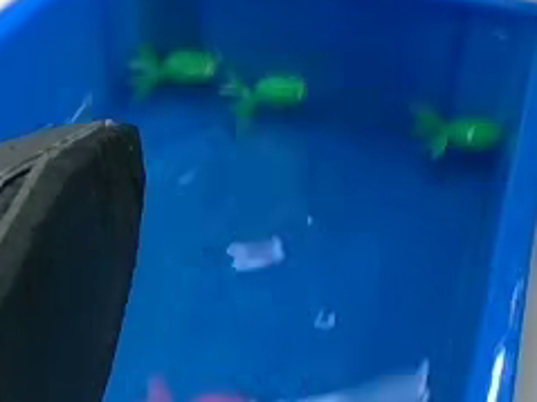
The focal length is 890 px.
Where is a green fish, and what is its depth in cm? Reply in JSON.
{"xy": [187, 66], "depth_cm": 38.8}
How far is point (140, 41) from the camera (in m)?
0.385
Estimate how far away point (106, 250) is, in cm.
8.4
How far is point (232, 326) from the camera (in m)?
0.286
